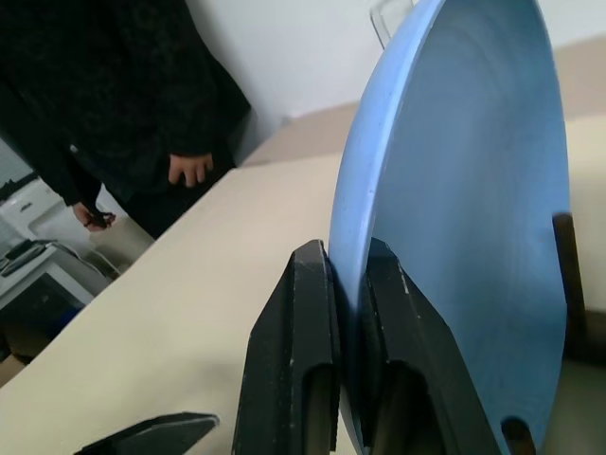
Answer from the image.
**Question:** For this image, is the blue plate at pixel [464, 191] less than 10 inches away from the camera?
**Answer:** yes

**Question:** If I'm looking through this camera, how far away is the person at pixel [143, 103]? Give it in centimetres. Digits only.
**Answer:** 82.3

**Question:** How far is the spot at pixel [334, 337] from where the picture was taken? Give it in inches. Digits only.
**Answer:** 2.5

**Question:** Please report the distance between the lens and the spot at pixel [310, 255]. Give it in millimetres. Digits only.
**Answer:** 79

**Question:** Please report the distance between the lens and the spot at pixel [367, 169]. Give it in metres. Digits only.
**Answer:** 0.073

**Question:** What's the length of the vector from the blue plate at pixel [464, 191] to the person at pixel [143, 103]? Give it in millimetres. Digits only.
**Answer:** 824

